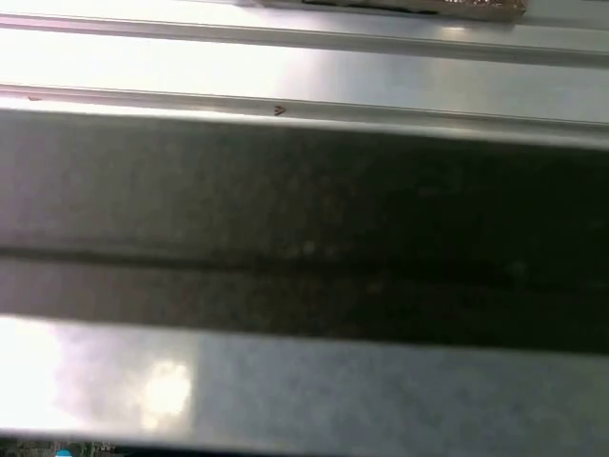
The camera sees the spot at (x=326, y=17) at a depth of 20.5 cm.
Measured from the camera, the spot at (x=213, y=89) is 20.3 cm away.
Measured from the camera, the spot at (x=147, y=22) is 20.5 cm away.
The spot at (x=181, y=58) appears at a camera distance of 20.4 cm.
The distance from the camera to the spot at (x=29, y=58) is 20.3 cm.
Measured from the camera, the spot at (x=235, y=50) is 20.5 cm away.
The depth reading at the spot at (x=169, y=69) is 20.3 cm.
